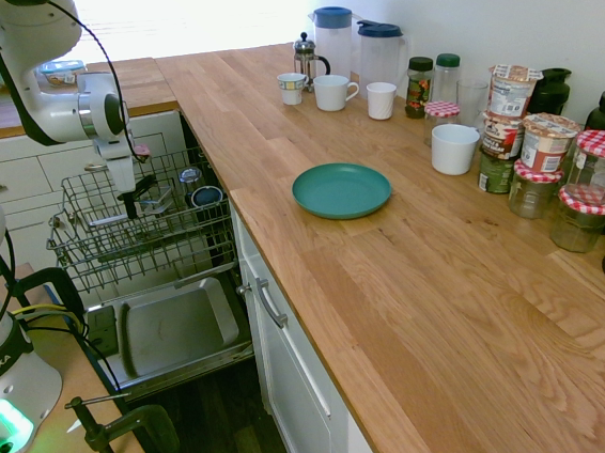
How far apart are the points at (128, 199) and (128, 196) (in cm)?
0.9
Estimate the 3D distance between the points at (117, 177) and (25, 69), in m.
0.279
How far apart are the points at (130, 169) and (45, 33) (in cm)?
34.5
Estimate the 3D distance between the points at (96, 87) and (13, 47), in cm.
20.3
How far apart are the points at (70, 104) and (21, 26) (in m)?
0.216
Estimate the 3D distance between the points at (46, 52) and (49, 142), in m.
0.236
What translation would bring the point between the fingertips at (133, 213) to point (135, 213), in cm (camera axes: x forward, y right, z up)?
-0.7, 0.9, 0.0
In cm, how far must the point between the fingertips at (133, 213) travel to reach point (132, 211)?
1.6
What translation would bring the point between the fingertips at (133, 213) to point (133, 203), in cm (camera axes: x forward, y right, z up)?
-2.2, 1.1, 2.5
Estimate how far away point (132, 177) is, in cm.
92.6
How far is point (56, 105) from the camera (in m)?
0.805
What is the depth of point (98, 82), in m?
0.868
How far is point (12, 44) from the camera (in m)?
0.648
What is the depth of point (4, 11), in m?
0.595
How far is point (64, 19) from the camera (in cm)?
64.1
